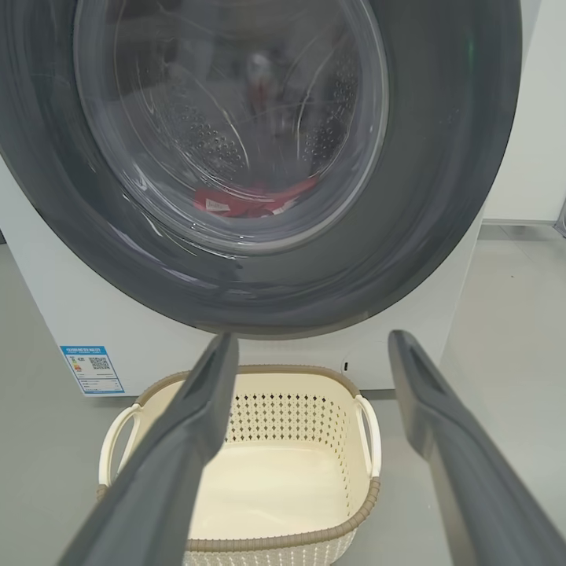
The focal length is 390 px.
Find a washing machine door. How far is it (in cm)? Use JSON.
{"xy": [447, 197], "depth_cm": 33.9}
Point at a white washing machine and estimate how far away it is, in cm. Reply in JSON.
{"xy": [62, 314], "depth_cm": 46.4}
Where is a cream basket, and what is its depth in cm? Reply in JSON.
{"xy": [282, 538], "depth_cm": 31.5}
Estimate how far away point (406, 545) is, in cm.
44.7
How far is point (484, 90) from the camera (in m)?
0.29
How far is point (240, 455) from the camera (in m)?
0.50
